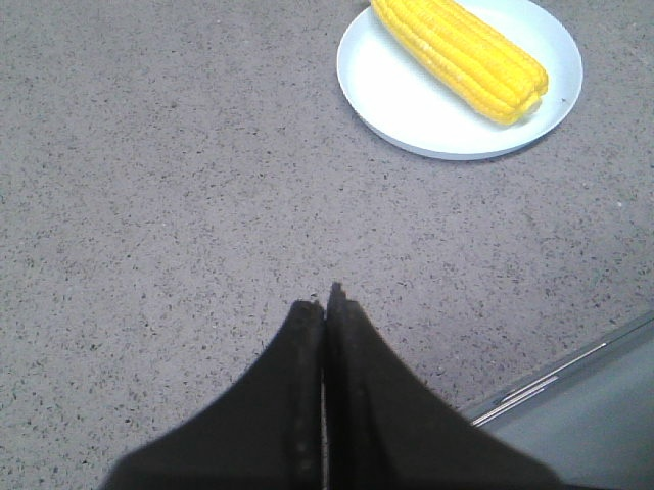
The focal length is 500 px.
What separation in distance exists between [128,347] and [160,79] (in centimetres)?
22.7

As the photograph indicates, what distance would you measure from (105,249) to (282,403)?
0.302m

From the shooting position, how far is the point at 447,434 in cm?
6.7

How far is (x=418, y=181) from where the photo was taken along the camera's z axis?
0.353 metres

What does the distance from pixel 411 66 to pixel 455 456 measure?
383 mm

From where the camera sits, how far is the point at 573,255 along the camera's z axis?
0.318 m

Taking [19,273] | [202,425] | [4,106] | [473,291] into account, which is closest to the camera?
[202,425]

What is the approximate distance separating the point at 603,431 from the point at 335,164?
229 millimetres

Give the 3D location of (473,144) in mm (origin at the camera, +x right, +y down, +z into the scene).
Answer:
(105, -56, 363)

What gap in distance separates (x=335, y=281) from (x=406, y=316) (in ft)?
0.161

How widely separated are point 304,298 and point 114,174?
175mm

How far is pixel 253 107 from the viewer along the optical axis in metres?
0.398

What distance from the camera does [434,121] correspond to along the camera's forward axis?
0.377m

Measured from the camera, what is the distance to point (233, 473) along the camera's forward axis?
5.4cm

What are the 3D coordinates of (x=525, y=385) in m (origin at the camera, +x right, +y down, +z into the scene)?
(0.110, 0.091, 0.281)

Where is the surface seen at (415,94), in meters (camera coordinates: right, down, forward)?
(0.068, -0.100, 0.393)

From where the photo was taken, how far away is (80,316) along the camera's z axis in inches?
12.46

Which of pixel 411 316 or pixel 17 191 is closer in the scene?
pixel 411 316

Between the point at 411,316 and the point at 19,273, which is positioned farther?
the point at 19,273

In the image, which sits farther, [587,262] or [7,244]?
[7,244]

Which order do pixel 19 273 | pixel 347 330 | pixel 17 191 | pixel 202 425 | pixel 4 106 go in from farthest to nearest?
pixel 4 106
pixel 17 191
pixel 19 273
pixel 347 330
pixel 202 425

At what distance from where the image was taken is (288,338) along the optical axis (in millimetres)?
102

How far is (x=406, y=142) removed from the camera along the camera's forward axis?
0.355 metres
